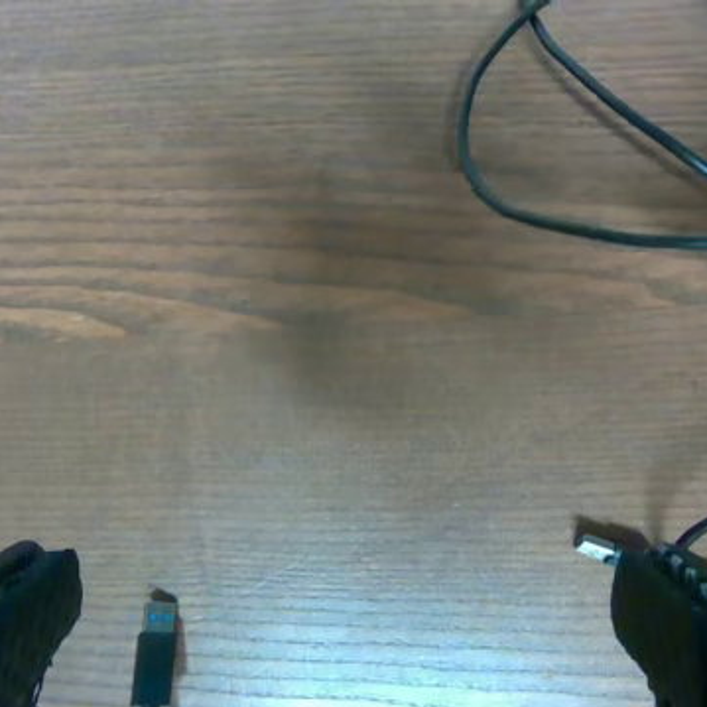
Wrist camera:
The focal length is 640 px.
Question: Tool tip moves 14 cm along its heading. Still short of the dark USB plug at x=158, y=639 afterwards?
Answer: No

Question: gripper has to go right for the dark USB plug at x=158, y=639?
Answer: No

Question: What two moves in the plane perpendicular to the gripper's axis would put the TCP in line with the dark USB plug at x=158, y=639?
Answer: Left: 7.8 cm / down: 14.6 cm

